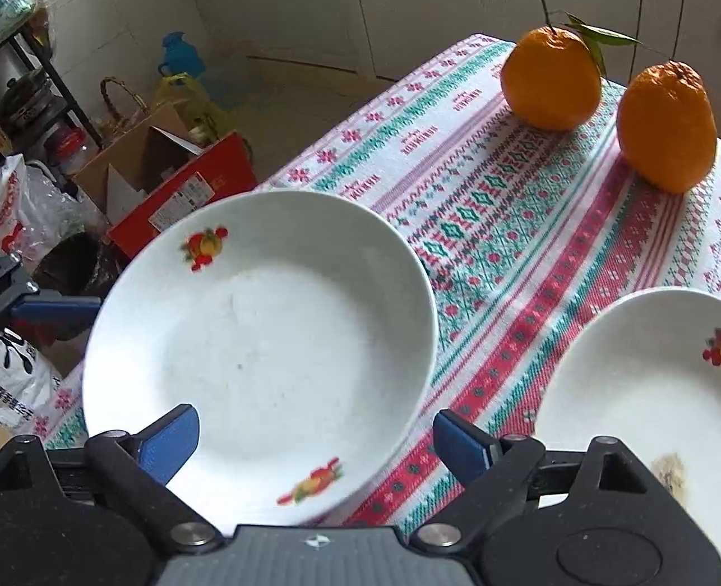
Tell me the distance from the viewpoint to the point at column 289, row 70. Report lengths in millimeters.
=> 1391
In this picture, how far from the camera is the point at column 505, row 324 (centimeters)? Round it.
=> 21
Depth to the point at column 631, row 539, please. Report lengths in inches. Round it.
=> 2
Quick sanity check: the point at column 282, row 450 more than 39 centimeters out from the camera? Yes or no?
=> No.
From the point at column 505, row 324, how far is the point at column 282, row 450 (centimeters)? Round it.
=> 13
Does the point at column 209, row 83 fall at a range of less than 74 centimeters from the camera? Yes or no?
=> No.
